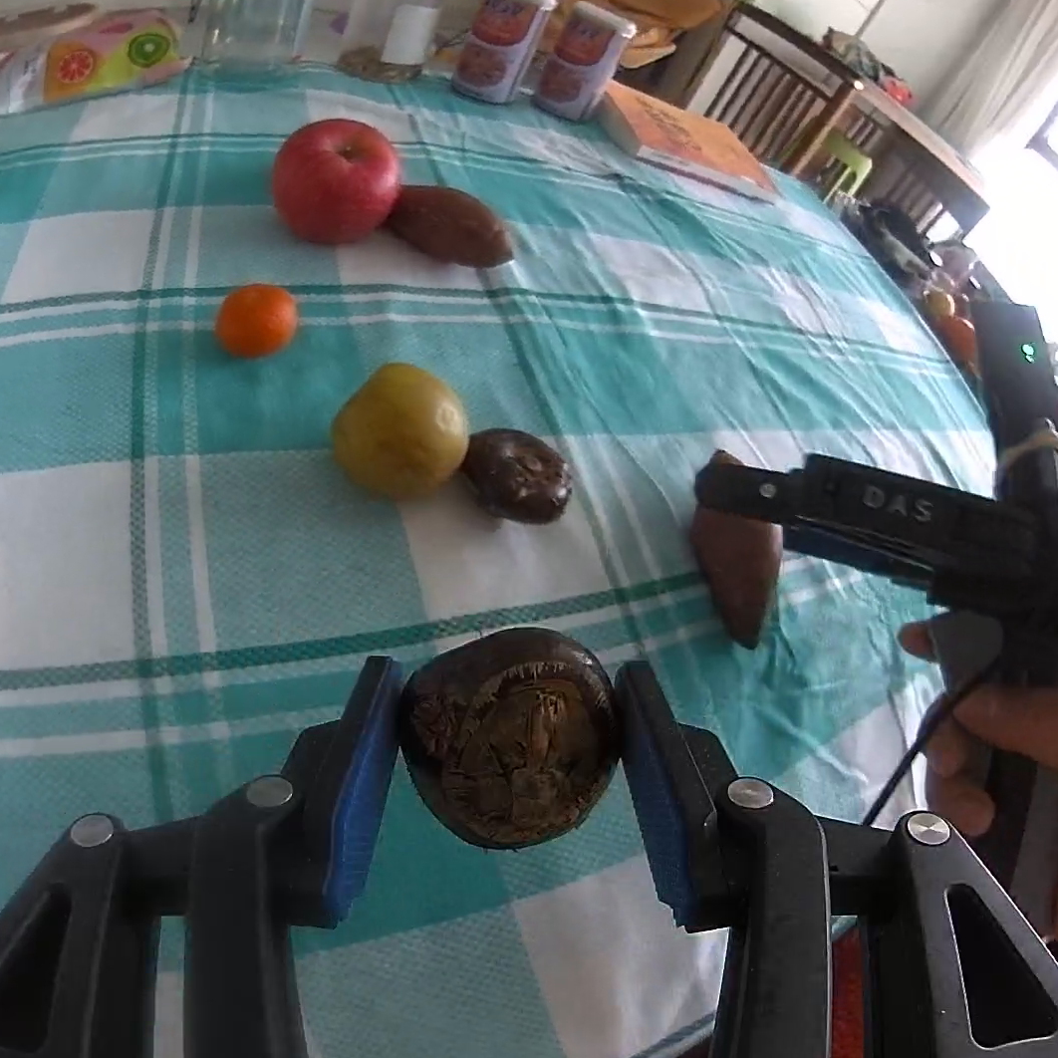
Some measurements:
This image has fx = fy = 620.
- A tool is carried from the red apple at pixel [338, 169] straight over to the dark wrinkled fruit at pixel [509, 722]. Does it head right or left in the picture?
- right
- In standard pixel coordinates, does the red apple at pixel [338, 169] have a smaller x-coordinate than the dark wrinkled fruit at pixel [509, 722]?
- yes
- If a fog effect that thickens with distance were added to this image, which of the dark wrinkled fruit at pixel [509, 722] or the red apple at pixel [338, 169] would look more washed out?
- the red apple
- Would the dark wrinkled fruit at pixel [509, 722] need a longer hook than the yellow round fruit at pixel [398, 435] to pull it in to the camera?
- no
